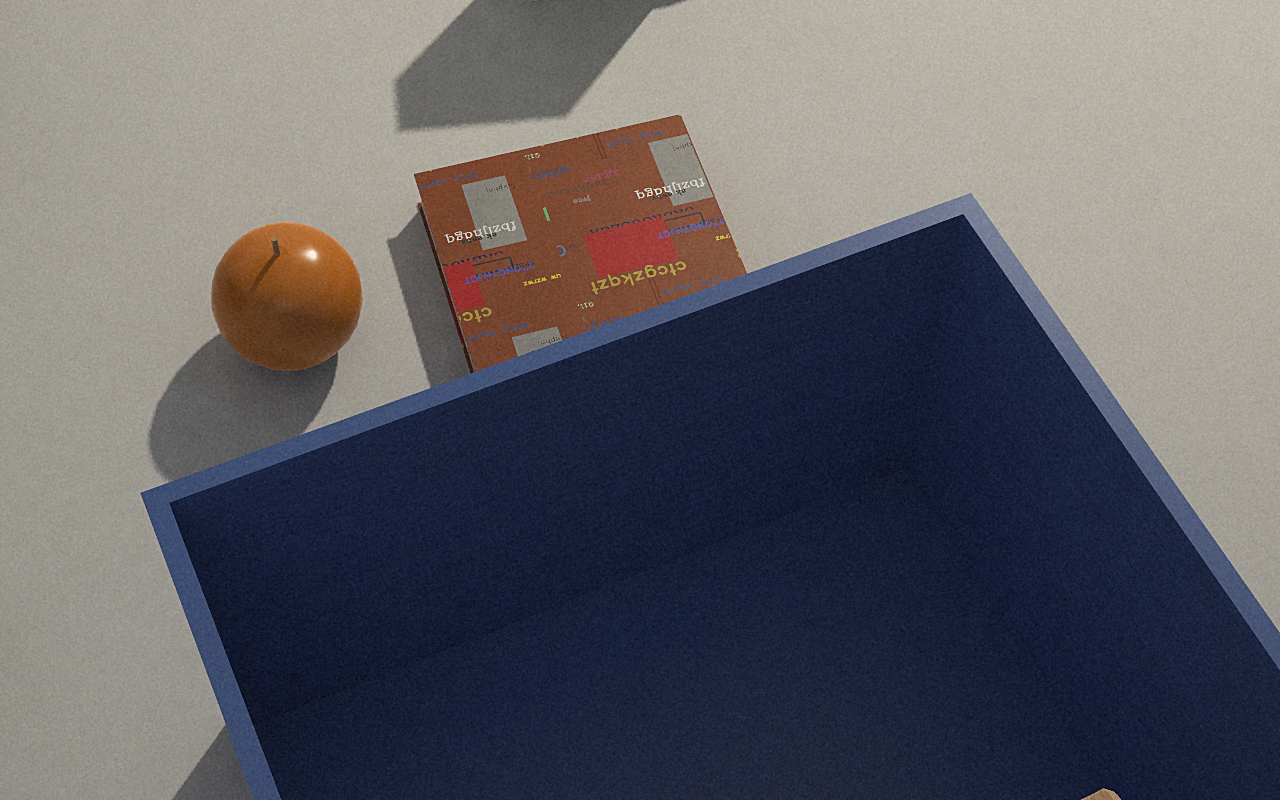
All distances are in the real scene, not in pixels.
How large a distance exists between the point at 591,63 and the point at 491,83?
1.94 inches

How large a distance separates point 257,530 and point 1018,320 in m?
0.27

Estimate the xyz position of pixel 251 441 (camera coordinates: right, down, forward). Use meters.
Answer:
(-0.163, 0.017, 0.849)

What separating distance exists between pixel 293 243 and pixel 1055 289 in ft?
1.09

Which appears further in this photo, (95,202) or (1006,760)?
(95,202)

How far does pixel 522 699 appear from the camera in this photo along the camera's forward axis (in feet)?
2.56

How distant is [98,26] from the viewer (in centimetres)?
98.1

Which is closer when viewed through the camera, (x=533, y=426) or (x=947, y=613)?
(x=533, y=426)

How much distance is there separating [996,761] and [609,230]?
284 mm

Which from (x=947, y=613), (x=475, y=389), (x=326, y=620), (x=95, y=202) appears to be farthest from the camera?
(x=95, y=202)

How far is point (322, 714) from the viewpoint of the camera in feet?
2.55

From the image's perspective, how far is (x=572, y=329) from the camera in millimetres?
856

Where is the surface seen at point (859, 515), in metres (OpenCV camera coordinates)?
(0.090, 0.047, 0.828)

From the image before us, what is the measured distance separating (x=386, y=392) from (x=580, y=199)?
12.3cm

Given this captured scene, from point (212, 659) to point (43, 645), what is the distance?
0.720ft

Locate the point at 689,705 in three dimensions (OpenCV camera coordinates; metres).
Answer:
(0.019, 0.118, 0.780)

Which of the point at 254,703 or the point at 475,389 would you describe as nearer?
the point at 475,389

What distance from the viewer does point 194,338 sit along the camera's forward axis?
878 mm

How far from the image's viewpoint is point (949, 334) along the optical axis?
75.0 centimetres

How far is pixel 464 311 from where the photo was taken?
861 millimetres

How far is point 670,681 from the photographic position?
78.6 centimetres

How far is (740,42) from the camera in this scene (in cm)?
97.9

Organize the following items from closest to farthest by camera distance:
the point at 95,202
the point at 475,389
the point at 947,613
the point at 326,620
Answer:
the point at 475,389 < the point at 326,620 < the point at 947,613 < the point at 95,202
